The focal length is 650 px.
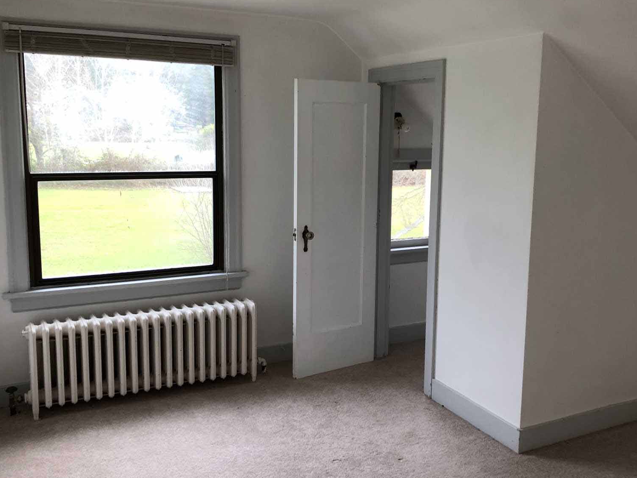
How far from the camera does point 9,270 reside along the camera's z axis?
3.99 meters

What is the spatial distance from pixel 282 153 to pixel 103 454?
7.57ft

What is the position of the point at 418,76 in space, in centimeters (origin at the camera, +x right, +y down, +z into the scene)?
(65, -106, 418)

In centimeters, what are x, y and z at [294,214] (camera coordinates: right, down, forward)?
(-16, -16, 443)

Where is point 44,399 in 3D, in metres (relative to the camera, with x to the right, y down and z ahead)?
(-1.63, 0.96, 3.93)

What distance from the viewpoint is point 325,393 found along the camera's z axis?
170 inches

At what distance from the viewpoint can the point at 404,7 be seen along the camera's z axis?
3.71 m

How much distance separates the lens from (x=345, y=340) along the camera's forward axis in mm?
4746

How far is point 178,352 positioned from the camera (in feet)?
13.9

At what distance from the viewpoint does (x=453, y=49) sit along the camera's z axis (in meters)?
3.85

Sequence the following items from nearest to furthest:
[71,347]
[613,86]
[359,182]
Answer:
[613,86] → [71,347] → [359,182]

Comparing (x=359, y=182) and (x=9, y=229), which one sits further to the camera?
(x=359, y=182)

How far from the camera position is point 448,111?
3925 millimetres

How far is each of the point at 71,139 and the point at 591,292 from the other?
327 cm

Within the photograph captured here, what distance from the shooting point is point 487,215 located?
12.0 feet

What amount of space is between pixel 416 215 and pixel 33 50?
10.4ft

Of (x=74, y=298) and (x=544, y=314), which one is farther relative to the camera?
(x=74, y=298)

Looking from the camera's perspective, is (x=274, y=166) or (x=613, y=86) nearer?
(x=613, y=86)

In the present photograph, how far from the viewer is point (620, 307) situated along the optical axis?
3792 millimetres

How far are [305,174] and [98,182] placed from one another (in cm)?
134

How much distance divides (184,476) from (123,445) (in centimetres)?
52

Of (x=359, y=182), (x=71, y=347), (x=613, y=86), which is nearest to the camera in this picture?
(x=613, y=86)

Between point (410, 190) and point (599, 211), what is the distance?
207 centimetres
